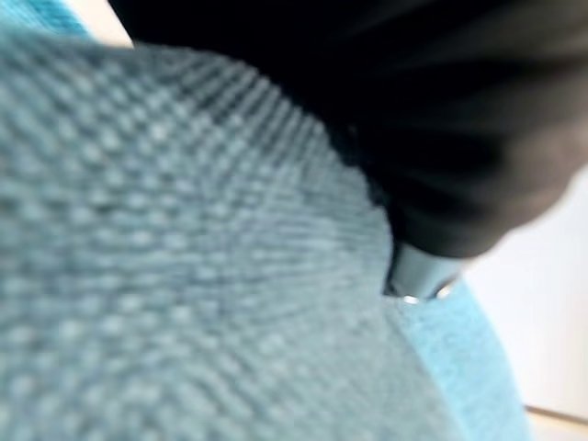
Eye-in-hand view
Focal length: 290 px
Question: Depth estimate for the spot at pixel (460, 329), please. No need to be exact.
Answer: About 12 cm

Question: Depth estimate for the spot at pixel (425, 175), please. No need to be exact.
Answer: About 6 cm

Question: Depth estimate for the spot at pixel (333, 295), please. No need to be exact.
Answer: About 7 cm

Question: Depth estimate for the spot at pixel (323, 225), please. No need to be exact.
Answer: About 7 cm

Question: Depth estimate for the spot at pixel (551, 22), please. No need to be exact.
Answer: About 4 cm

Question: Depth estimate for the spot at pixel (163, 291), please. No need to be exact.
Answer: About 4 cm

